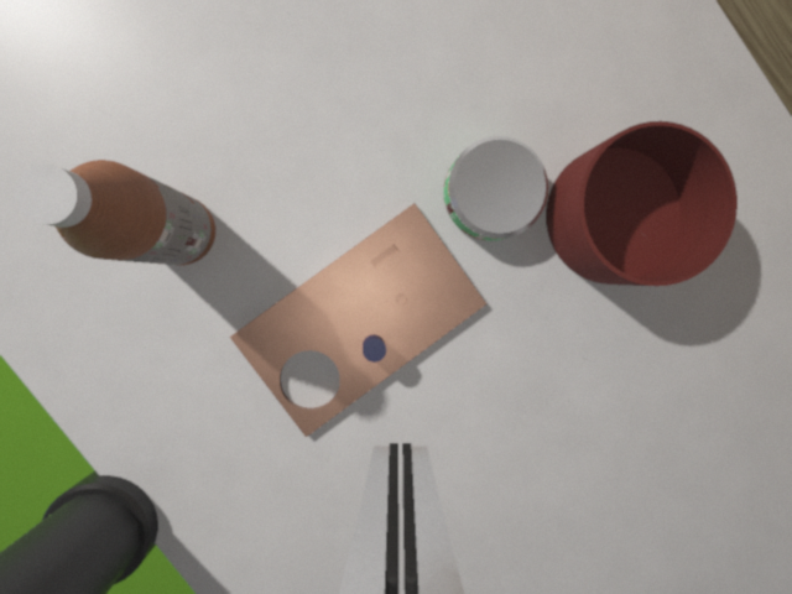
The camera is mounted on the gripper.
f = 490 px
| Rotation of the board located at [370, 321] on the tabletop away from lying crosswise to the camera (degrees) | 36 |
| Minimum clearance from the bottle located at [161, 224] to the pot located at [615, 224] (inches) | 12 |
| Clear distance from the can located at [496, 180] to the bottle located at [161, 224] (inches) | 8 |
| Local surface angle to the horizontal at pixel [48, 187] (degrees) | 0 |
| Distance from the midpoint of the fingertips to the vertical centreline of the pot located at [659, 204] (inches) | 9 |
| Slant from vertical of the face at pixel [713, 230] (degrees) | 0 |
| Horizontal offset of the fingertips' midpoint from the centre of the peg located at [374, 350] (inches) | 1 |
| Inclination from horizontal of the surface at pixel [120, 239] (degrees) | 64 |
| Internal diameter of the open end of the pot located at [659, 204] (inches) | 5 |
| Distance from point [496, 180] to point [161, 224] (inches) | 10 |
